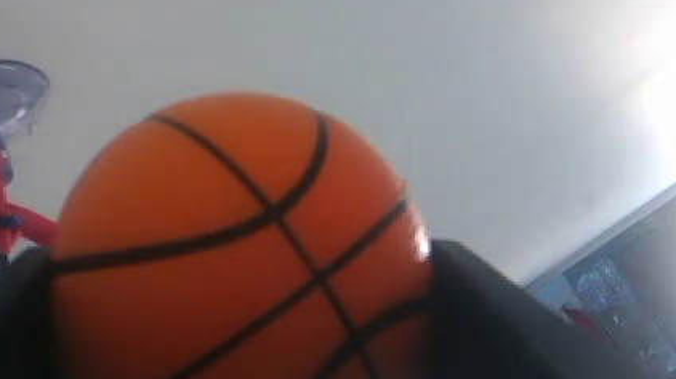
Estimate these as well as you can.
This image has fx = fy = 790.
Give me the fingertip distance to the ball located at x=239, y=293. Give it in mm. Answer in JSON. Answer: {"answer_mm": 33}
